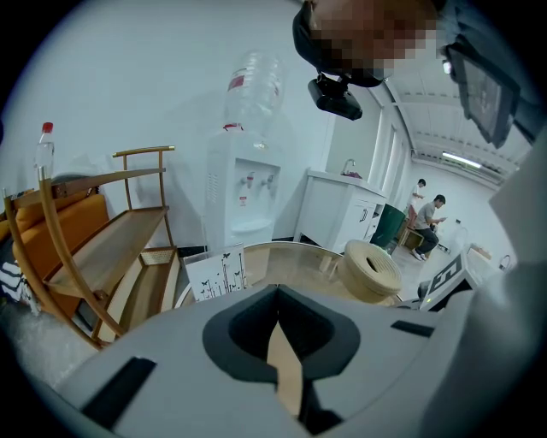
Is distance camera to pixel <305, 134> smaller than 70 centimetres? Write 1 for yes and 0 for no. 0
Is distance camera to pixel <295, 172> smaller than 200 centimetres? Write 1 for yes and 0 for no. 1
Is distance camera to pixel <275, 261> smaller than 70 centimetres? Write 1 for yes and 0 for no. 1
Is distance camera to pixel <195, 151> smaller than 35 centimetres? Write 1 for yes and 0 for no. 0
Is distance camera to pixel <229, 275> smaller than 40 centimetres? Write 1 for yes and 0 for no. 1
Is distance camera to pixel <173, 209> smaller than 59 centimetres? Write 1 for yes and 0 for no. 0
